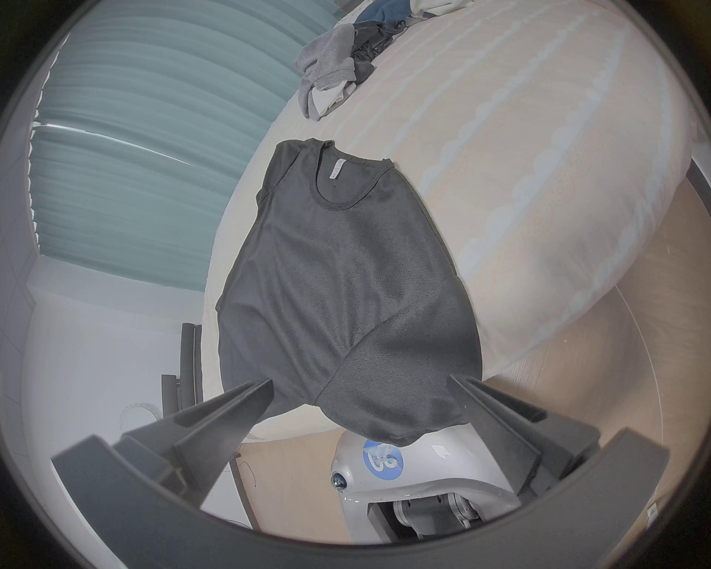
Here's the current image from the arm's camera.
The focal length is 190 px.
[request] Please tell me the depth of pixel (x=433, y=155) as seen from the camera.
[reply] 15.1cm
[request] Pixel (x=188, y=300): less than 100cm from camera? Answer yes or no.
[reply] no
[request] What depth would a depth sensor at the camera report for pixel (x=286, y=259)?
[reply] 28.2cm
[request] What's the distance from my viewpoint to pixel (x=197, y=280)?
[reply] 201.3cm
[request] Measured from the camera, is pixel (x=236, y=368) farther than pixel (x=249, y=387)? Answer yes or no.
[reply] yes
